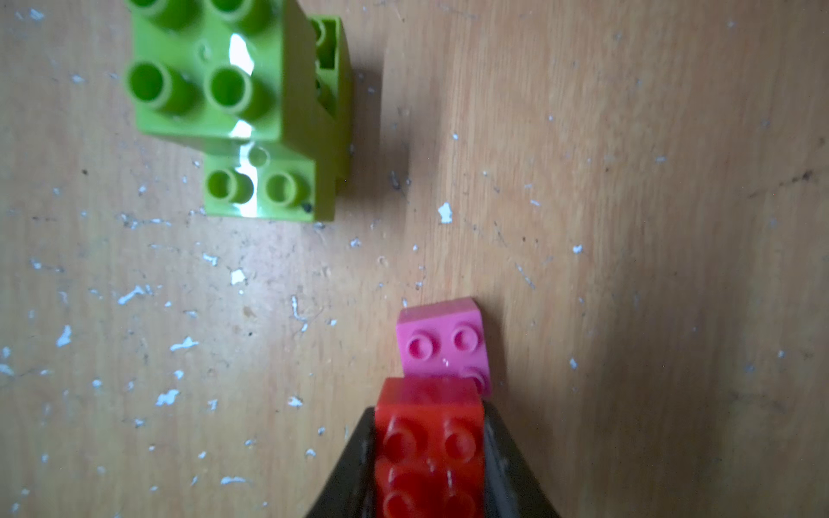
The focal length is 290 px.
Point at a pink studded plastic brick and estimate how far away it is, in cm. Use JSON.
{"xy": [441, 344], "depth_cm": 9.9}
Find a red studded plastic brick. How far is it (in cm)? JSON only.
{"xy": [427, 411], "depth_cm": 7.8}
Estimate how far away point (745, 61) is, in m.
0.12
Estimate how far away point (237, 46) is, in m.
0.06
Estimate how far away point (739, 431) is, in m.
0.13
